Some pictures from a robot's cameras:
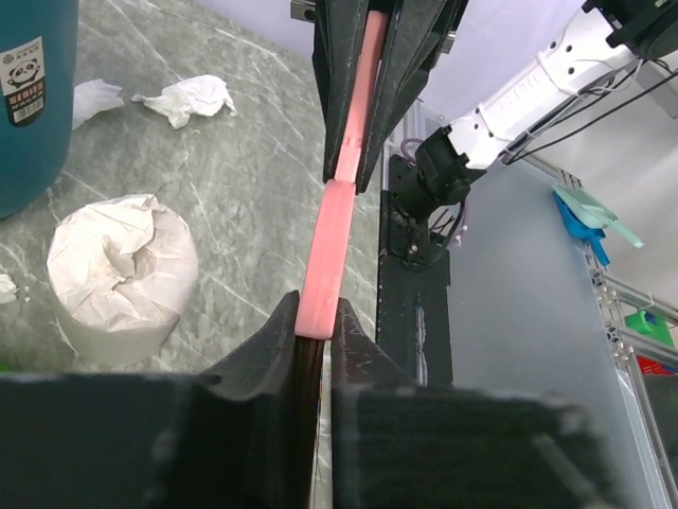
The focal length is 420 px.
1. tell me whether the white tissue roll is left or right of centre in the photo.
Left.
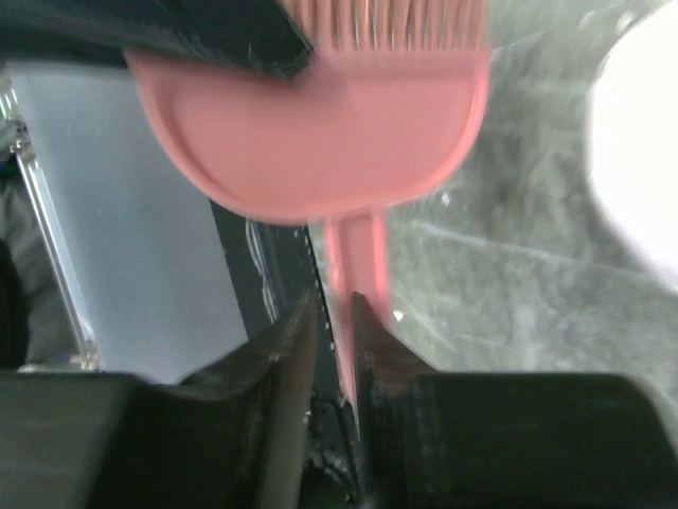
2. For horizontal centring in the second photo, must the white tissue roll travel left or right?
Left.
